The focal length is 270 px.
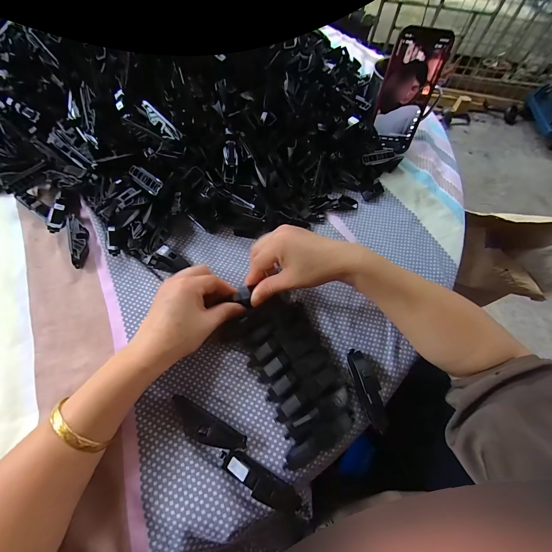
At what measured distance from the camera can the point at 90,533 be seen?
21.7cm

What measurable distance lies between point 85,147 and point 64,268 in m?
0.179

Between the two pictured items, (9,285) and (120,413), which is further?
(9,285)

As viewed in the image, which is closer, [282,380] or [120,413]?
[120,413]

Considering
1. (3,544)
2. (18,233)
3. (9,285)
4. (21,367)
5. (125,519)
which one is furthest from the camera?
(18,233)

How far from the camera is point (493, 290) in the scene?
0.809 metres

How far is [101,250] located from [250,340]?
227 millimetres

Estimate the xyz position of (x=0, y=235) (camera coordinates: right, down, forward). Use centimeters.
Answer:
(-35.4, -5.2, 34.5)

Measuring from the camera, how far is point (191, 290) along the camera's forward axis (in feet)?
0.844

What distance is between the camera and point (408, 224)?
0.396m

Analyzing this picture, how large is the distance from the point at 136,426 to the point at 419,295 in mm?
301

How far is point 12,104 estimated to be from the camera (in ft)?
1.310

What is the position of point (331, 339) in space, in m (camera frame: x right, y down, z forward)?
(0.064, 0.073, 0.309)

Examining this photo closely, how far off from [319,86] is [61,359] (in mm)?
499

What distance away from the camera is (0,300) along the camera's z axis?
30.1 centimetres

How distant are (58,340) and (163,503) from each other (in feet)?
0.635

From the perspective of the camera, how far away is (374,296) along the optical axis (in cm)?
27.8

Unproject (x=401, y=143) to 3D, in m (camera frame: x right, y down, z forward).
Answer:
(0.216, -0.229, 0.464)

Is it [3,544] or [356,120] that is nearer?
[3,544]

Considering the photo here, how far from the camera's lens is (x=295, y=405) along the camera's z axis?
259 millimetres

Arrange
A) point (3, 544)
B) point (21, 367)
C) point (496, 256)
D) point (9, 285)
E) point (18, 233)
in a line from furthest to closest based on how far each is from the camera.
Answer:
point (496, 256) → point (18, 233) → point (9, 285) → point (21, 367) → point (3, 544)

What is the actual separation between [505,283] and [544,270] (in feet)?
0.286

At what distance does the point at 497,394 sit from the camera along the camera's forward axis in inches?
9.36
